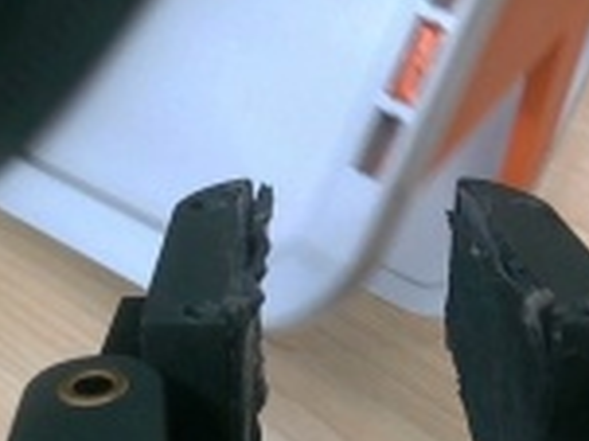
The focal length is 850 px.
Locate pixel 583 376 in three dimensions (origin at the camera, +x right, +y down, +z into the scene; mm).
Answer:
(25, 14, 75)

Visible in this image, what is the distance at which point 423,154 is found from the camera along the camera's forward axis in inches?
5.22

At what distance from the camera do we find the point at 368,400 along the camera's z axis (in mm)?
300

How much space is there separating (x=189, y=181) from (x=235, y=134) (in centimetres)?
1.1

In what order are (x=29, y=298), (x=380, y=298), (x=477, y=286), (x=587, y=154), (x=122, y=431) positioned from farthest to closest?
(x=29, y=298) > (x=380, y=298) > (x=587, y=154) > (x=477, y=286) > (x=122, y=431)

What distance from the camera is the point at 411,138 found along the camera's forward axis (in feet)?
0.42

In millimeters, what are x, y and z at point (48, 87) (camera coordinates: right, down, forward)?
(-41, -22, 141)

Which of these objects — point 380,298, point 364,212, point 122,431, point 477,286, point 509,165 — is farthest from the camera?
point 380,298

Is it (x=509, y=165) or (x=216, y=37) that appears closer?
(x=216, y=37)

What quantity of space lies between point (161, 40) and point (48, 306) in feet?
0.76

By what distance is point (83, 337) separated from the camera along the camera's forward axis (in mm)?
344

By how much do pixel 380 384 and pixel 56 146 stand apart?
0.18 m

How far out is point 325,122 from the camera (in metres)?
0.14

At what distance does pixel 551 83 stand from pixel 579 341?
163 millimetres

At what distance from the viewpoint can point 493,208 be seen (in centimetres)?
9.6

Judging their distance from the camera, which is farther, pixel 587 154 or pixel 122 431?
pixel 587 154

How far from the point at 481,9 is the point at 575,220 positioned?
0.17 m

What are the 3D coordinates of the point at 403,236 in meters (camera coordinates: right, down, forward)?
(0.037, 0.005, 0.289)

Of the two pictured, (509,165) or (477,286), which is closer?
(477,286)

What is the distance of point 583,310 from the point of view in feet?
0.24

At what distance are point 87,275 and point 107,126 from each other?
0.21m

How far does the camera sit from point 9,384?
0.36 metres

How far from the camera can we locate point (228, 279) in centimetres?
8.0
